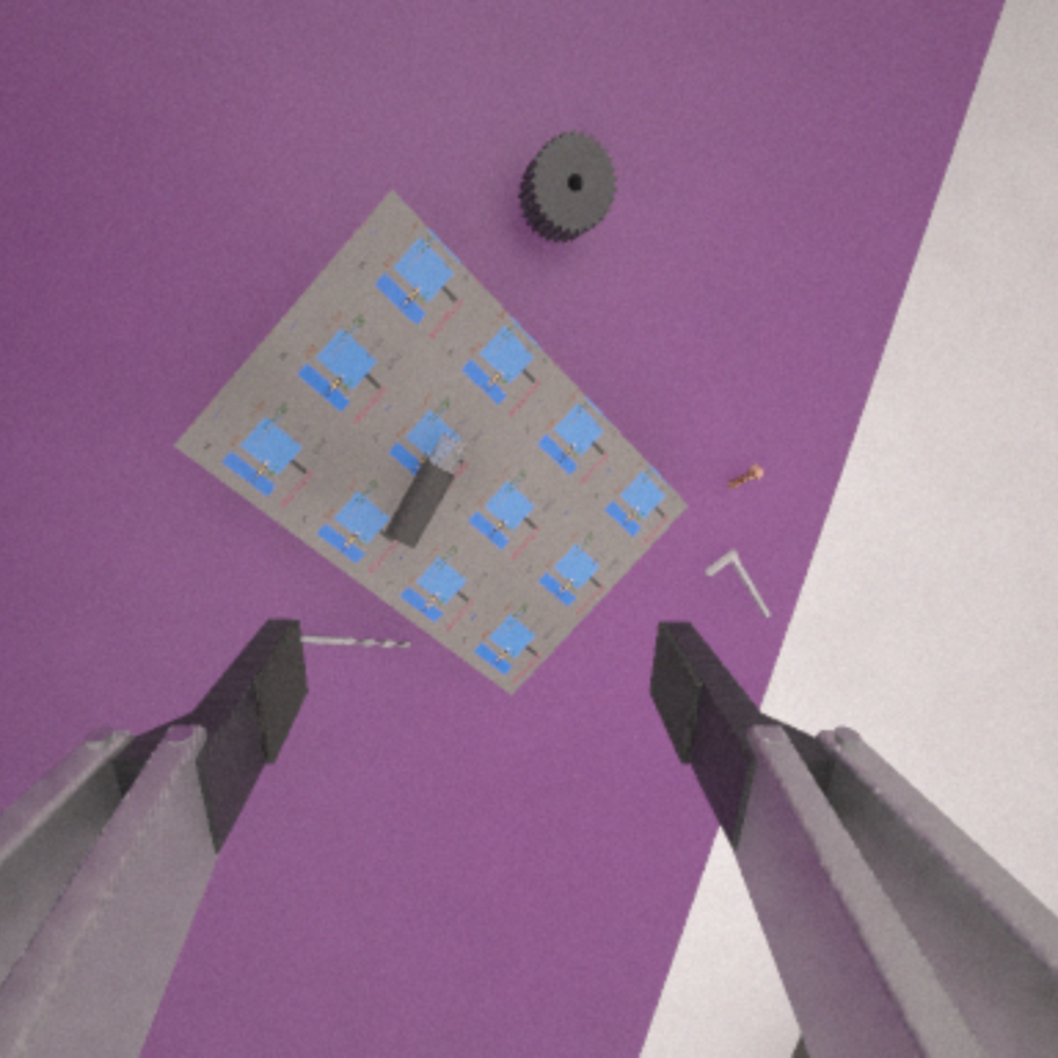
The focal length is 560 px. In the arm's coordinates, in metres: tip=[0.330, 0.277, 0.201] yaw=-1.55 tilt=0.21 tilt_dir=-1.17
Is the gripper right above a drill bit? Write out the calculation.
Drill bit: pixel (351, 640)
Going straight down, the gripper lands at: (431, 533)
Gap right in the picture ≈ -0.042 m
Gap up in the picture ≈ -0.066 m
Picture right, in the arm's axes = (cos(yaw), sin(yaw)) = (cos(-1.55), sin(-1.55)) = (0.021, -1.000)
Picture up, in the arm's axes = (-sin(yaw), cos(yaw)) = (1.000, 0.021)
Move = gap right × picture right + gap up × picture up = -0.042 × (0.021, -1.000) + (-0.066) × (1.000, 0.021) = (-0.067, 0.041) m
Goal = tip + move = (0.330, 0.277) + (-0.067, 0.041) = (0.263, 0.318) m
Distance to move = √((-0.067)² + 0.041²) = 0.079 m
Lined up (within 0.02 m)? 0.079 ≥ 0.02, so no
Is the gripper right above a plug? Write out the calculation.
Plug: pixel (425, 491)
Going straight down, the gripper lands at: (431, 533)
Gap right in the picture ≈ -0.004 m
Gap up in the picture ≈ 0.024 m
Picture right, in the arm's axes = (cos(yaw), sin(yaw)) = (cos(-1.55), sin(-1.55)) = (0.021, -1.000)
Picture up, in the arm's axes = (-sin(yaw), cos(yaw)) = (1.000, 0.021)
Move = gap right × picture right + gap up × picture up = -0.004 × (0.021, -1.000) + 0.024 × (1.000, 0.021) = (0.024, 0.005) m
Goal = tip + move = (0.330, 0.277) + (0.024, 0.005) = (0.354, 0.282) m
Distance to move = √(0.024² + 0.005²) = 0.025 m
Lined up (within 0.02 m)? 0.025 ≥ 0.02, so no
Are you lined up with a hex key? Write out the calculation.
Hex key: pixel (742, 574)
Going straight down, the gripper lands at: (431, 533)
Gap right in the picture ≈ 0.197 m
Gap up in the picture ≈ -0.044 m
Picture right, in the arm's axes = (cos(yaw), sin(yaw)) = (cos(-1.55), sin(-1.55)) = (0.021, -1.000)
Picture up, in the arm's axes = (-sin(yaw), cos(yaw)) = (1.000, 0.021)
Move = gap right × picture right + gap up × picture up = 0.197 × (0.021, -1.000) + (-0.044) × (1.000, 0.021) = (-0.040, -0.198) m
Goal = tip + move = (0.330, 0.277) + (-0.040, -0.198) = (0.290, 0.079) m
Distance to move = √((-0.040)² + (-0.198)²) = 0.202 m
Lined up (within 0.02 m)? 0.202 ≥ 0.02, so no
